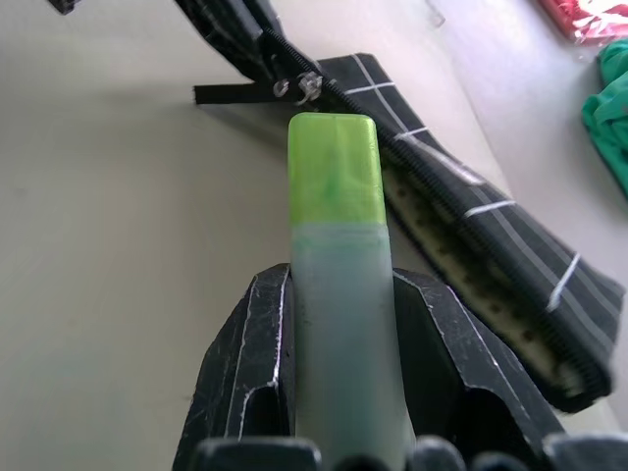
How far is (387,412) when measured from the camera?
0.258ft

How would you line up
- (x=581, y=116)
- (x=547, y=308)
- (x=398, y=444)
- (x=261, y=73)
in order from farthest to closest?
(x=581, y=116) > (x=261, y=73) > (x=547, y=308) > (x=398, y=444)

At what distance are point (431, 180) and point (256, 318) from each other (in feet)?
0.310

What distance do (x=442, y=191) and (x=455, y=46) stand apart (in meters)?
0.197

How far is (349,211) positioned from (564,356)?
0.261 ft

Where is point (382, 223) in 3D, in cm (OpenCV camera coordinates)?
(1.8, -0.3, 9.3)

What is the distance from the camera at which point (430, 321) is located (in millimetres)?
70

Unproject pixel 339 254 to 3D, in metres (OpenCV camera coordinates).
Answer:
(0.007, 0.004, 0.088)

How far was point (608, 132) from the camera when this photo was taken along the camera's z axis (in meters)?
0.272

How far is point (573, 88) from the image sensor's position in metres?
0.306

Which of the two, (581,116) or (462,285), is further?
(581,116)

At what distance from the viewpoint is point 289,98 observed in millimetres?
159

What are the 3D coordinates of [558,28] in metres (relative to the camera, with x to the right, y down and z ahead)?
(0.224, -0.185, 0.343)

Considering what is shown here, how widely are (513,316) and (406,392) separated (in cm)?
6.6

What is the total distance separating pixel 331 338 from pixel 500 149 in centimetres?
21.2

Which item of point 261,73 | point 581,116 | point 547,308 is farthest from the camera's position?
point 581,116

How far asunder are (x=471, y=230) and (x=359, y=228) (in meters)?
0.061

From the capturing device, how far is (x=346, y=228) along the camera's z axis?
0.297 feet

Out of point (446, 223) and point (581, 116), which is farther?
point (581, 116)

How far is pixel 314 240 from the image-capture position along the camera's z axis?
90mm

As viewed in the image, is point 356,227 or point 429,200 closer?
point 356,227

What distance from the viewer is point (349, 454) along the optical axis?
76 millimetres

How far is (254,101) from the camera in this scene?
0.173 metres
